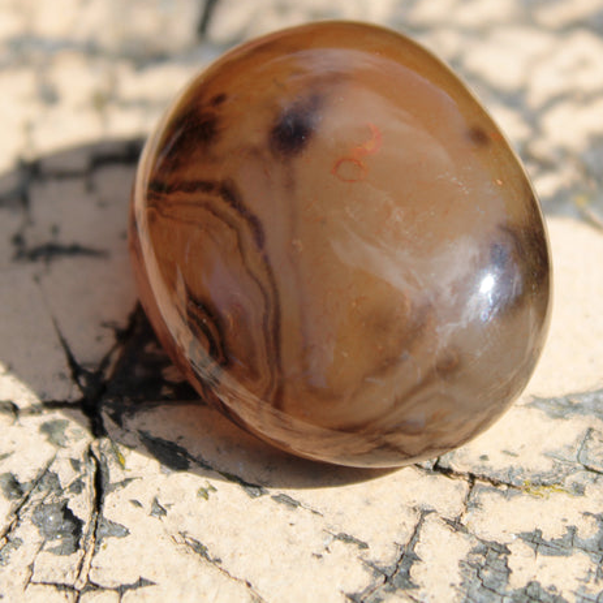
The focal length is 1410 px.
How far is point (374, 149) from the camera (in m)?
0.131
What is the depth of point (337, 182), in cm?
13.0
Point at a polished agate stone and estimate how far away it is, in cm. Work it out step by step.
Location: (341, 249)
Opposite edges: (224, 57), (462, 440)
Apparent size = √((462 − 224)² + (440 − 57)²) = 451 px
Real size ≈ 4.2 cm
Depth = focal length × real size ÷ apparent size = 1410 × 4.2 ÷ 451 = 13.1 cm
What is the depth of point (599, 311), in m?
0.160
